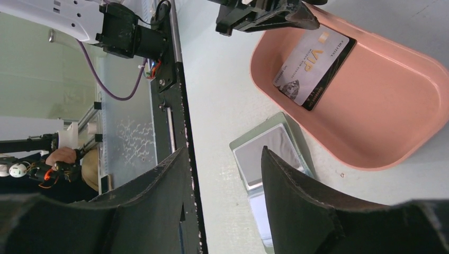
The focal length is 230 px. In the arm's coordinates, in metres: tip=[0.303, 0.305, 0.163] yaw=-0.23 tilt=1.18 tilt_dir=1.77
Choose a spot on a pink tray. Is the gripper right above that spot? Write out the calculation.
Pink tray: at (379, 113)
Going straight down, the gripper lands at: (319, 151)
Offset right in the image ≈ 0.060 m
Offset up in the image ≈ 0.037 m
Image right, in the arm's axes = (cos(yaw), sin(yaw)) = (cos(-0.23), sin(-0.23)) = (0.974, -0.228)
Image up, in the arm's axes = (-sin(yaw), cos(yaw)) = (0.228, 0.974)
Move = offset right * image right + offset up * image up = 0.060 * (0.974, -0.228) + 0.037 * (0.228, 0.974) = (0.067, 0.022) m
Target = tip + move = (0.303, 0.305) + (0.067, 0.022) = (0.370, 0.327) m
Length of the move = sqrt(0.067^2 + 0.022^2) = 0.071 m
Lined up (within 0.02 m)? 0.071 >= 0.02, so no
